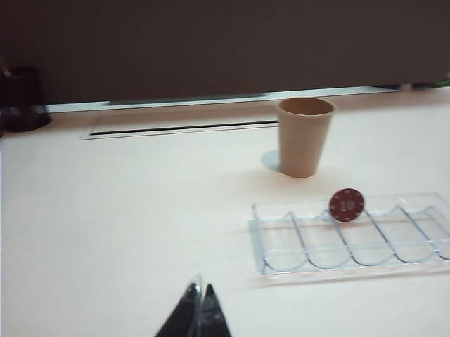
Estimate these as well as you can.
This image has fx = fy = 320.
After mirroring the image top-to-bottom, which would appear higher, the red chip at (346, 206) or the tan paper cup?
the red chip
If only the right half of the picture were blacked out, would the red chip at (346, 206) be mostly blacked out too?
yes
